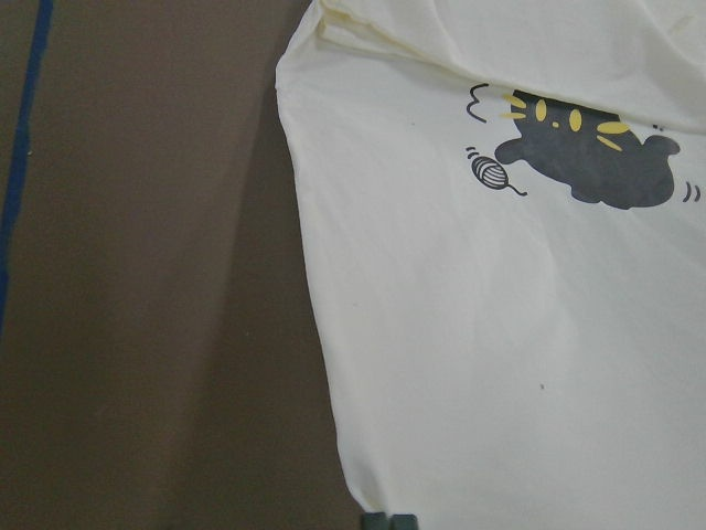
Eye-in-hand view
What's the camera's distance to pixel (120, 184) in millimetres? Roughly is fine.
352 millimetres

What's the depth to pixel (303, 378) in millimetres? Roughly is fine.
346 millimetres

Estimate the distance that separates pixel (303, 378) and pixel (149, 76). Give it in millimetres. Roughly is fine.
243 millimetres

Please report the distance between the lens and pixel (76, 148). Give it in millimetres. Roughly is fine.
351 millimetres

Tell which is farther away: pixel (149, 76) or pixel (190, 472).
pixel (149, 76)

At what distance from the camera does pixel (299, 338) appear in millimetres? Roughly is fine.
351 millimetres

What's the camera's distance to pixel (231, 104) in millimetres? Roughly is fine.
378 millimetres

